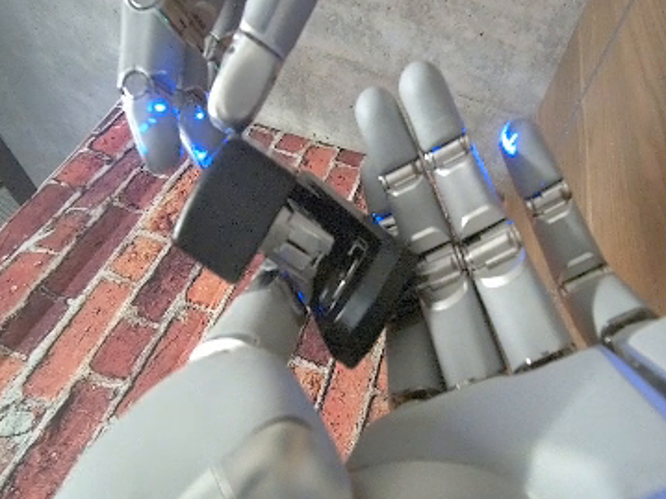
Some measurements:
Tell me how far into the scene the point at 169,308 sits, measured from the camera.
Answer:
71.9 cm.
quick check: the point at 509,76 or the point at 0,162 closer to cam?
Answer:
The point at 509,76.
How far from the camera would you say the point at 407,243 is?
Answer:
11.0 cm.
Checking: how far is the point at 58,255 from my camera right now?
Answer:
76.4 cm.
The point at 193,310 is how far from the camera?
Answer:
71.7 cm.
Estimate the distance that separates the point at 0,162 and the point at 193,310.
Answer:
120.7 cm.
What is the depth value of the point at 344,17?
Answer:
82.4 cm.
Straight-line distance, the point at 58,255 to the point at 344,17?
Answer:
63.3 cm.
